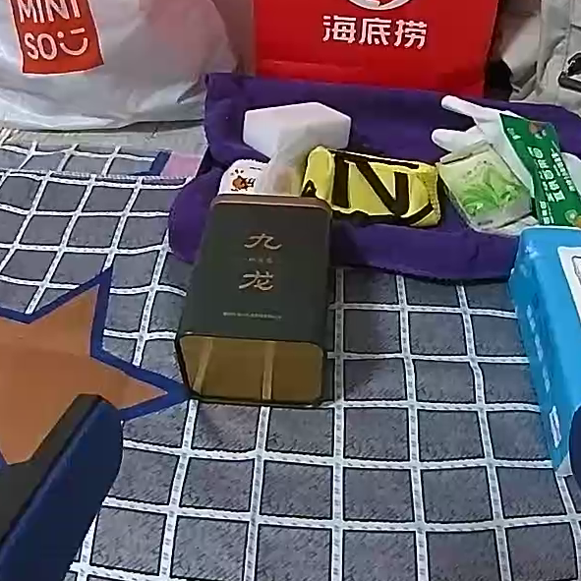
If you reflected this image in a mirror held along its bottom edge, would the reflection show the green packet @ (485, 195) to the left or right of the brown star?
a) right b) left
a

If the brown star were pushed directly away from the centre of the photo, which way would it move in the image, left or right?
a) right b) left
b

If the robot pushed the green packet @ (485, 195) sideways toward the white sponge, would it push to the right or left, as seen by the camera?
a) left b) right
a

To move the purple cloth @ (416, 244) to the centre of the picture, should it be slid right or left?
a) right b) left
b

